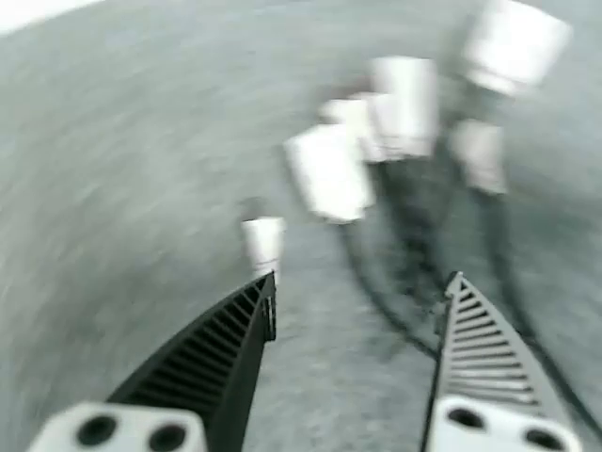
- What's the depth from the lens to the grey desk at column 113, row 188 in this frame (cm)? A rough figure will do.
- 29 centimeters, roughly.
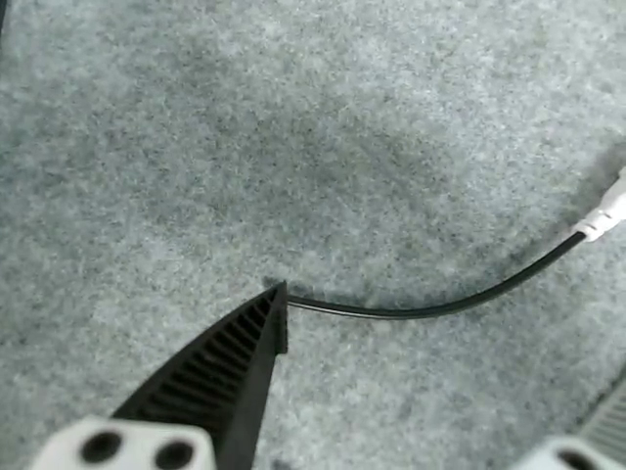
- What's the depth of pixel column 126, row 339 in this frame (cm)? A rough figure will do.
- 16 centimeters, roughly.
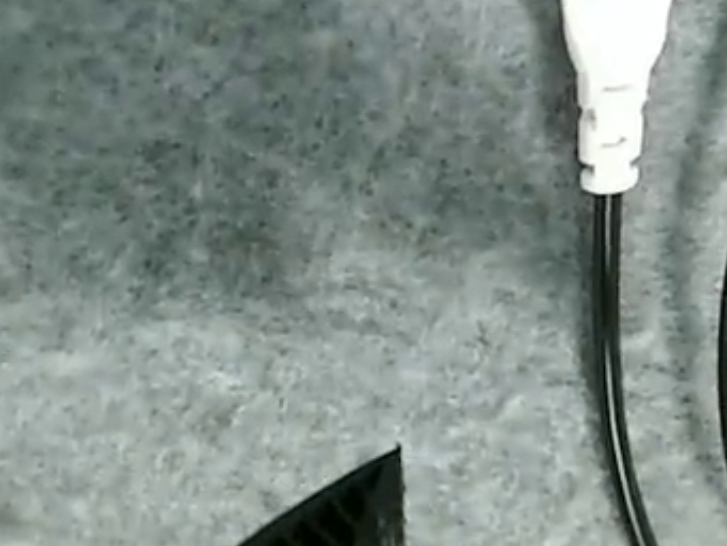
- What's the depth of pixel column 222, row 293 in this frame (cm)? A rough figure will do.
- 15 centimeters, roughly.
